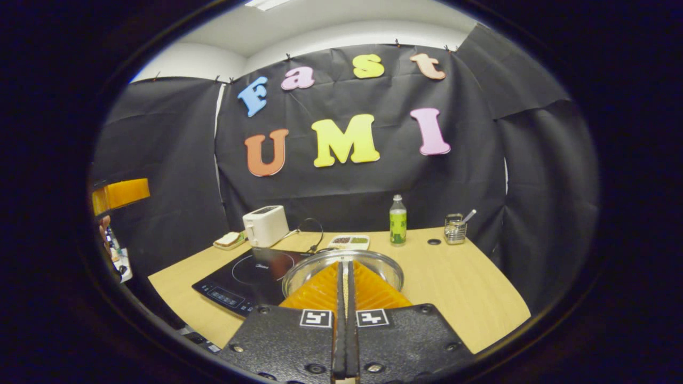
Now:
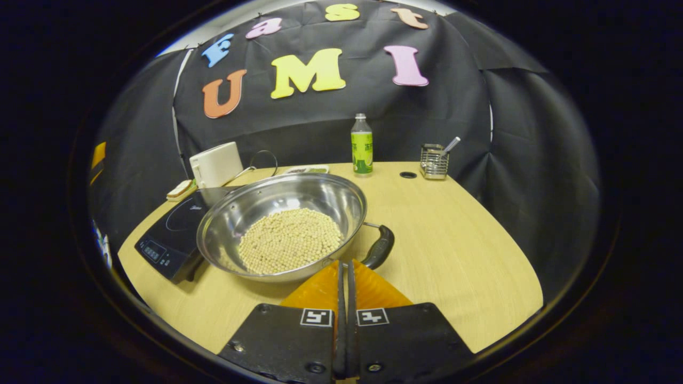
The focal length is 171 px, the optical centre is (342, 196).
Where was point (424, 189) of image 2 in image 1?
[447, 254]
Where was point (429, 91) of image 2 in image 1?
[451, 156]
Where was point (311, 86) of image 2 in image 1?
[350, 157]
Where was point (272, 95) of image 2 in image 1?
[315, 163]
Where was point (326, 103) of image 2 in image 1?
[364, 174]
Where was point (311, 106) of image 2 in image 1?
[351, 177]
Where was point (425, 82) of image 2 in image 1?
[447, 149]
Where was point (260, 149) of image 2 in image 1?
[306, 215]
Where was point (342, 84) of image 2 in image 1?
[377, 156]
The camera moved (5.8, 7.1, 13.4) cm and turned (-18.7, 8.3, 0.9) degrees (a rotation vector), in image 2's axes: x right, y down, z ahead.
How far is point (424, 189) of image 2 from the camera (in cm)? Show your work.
Match in image 1: (447, 254)
Lens distortion: too large to triangulate
Estimated depth ≈ 42.2 cm
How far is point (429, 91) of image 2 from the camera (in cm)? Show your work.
Match in image 1: (451, 156)
Lens distortion: too large to triangulate
Estimated depth ≈ 57.6 cm
